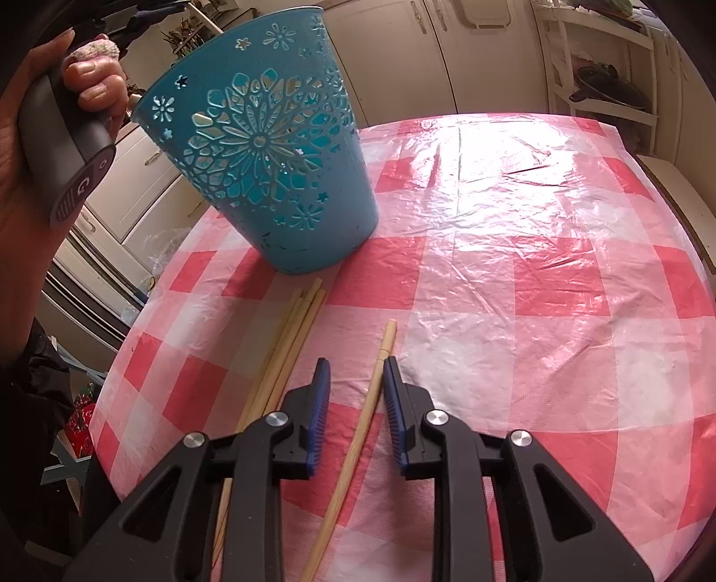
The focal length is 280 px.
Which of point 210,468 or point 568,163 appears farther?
point 568,163

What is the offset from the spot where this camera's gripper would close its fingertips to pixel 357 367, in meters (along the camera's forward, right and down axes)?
(0.008, -0.002, -0.002)

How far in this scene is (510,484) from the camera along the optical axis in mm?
54

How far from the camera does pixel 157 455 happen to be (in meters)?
0.139

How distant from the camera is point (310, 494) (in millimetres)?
104

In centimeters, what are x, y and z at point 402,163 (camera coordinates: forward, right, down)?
(23.8, 4.2, -13.1)

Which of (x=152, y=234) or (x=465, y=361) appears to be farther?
(x=152, y=234)

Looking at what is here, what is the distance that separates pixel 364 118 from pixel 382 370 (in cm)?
113.9

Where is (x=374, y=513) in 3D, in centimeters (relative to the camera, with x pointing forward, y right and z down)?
(9.0, 0.7, 9.0)

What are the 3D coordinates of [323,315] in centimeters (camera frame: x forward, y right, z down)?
(16.5, -2.1, 1.0)

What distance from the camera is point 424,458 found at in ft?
0.221

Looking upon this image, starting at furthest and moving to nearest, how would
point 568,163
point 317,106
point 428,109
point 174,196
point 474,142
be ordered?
point 174,196
point 428,109
point 474,142
point 568,163
point 317,106

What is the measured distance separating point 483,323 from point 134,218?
1.226 metres

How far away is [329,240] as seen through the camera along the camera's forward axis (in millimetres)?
174

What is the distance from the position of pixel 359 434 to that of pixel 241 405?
7.8cm

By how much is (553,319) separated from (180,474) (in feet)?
0.524

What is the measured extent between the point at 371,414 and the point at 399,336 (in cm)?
4.2

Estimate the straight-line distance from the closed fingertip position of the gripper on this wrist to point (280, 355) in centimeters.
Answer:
5.6

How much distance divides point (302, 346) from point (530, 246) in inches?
5.84

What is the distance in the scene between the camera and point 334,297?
17.2 centimetres

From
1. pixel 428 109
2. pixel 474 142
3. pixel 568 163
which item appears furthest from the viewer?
pixel 428 109

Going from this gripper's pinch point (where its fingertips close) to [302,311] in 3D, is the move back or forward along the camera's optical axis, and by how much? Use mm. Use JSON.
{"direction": "forward", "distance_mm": 43}

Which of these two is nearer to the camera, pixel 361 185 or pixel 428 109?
pixel 361 185

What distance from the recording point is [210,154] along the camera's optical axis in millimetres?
109

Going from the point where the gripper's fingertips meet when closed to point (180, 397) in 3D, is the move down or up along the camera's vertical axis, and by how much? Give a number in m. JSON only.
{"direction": "down", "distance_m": 0.037}

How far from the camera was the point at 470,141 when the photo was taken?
224 millimetres

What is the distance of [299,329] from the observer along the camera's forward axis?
0.165 meters
